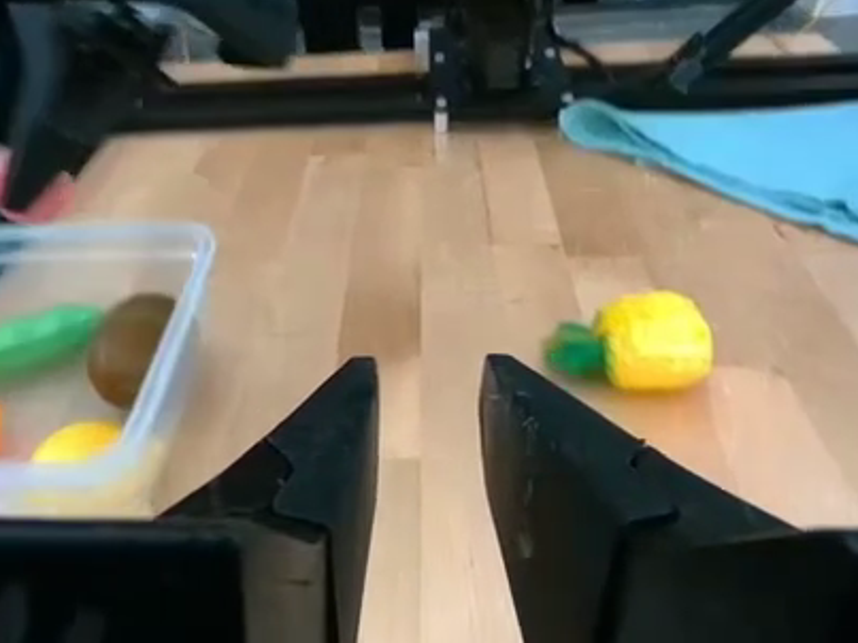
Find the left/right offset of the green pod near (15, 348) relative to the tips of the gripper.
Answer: Something like 201 millimetres to the left.
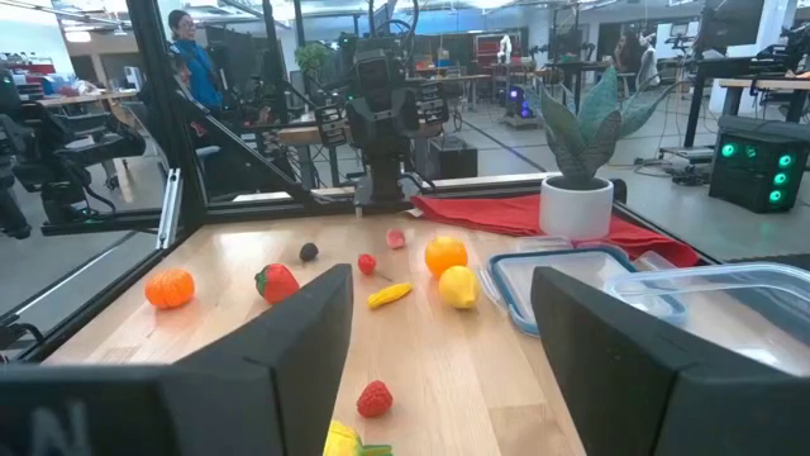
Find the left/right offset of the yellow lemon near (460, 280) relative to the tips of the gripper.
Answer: Something like 48 millimetres to the right.
